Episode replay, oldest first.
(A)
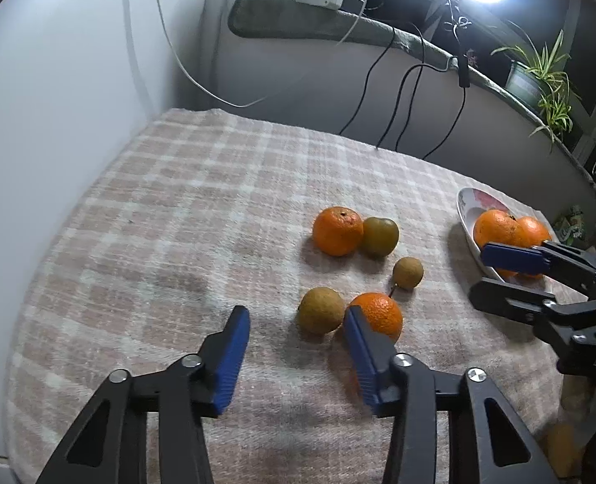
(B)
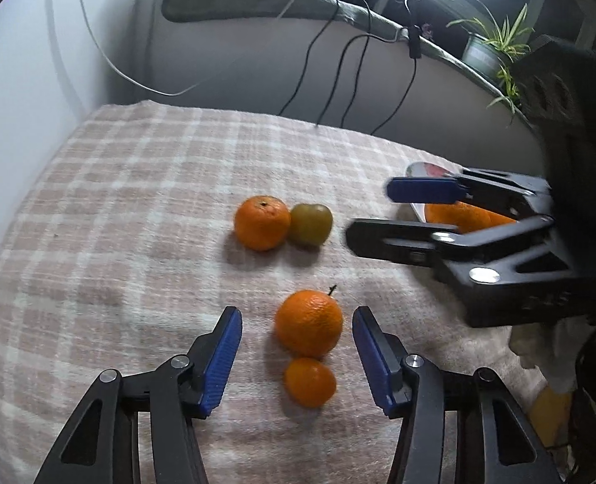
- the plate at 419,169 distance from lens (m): 0.271
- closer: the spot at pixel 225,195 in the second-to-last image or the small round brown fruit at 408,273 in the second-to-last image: small round brown fruit at 408,273 in the second-to-last image
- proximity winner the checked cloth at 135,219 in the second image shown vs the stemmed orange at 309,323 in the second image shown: stemmed orange
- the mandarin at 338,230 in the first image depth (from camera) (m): 0.183
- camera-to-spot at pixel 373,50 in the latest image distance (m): 0.357
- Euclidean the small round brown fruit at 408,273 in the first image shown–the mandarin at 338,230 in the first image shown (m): 0.062
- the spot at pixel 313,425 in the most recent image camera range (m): 0.112
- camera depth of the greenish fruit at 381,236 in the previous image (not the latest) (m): 0.194
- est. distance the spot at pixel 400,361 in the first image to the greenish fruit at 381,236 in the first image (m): 0.131
